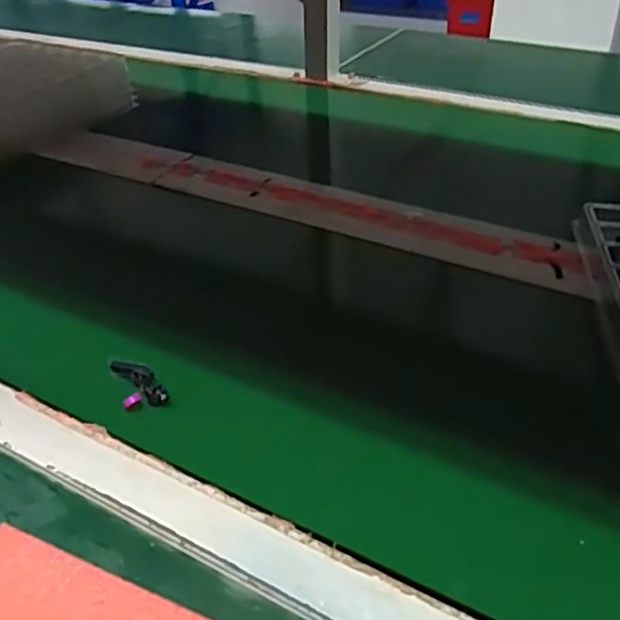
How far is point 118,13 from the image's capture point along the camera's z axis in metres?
1.58

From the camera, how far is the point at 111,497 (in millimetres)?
380

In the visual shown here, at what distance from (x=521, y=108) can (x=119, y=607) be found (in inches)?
31.90

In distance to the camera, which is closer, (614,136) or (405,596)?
(405,596)

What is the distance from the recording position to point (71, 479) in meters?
0.39

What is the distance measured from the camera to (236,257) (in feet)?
4.57

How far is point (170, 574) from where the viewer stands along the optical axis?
0.34 meters

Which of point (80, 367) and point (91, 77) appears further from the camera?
point (91, 77)

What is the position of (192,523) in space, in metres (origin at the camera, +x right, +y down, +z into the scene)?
(-0.066, 0.121, 0.365)

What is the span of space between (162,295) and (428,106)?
763mm

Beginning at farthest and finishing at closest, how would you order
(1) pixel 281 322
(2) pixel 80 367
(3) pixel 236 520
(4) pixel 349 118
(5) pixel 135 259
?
(1) pixel 281 322
(5) pixel 135 259
(4) pixel 349 118
(2) pixel 80 367
(3) pixel 236 520

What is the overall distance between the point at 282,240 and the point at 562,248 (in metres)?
0.83

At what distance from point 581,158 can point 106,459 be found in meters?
0.74

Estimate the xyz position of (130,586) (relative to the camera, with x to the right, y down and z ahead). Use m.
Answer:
(-0.091, 0.140, 0.327)

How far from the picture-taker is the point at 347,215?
25.89 inches

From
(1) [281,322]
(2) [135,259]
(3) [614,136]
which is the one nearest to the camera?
(3) [614,136]

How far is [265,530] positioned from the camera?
0.36 meters

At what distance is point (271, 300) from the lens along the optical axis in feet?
4.96

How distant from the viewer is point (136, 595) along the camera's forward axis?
0.32 metres

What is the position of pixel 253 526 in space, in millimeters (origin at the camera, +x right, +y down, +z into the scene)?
(-31, 121, 362)

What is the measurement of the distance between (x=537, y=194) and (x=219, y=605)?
0.79 meters

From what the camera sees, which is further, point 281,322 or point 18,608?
point 281,322

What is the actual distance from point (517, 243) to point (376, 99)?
444 mm
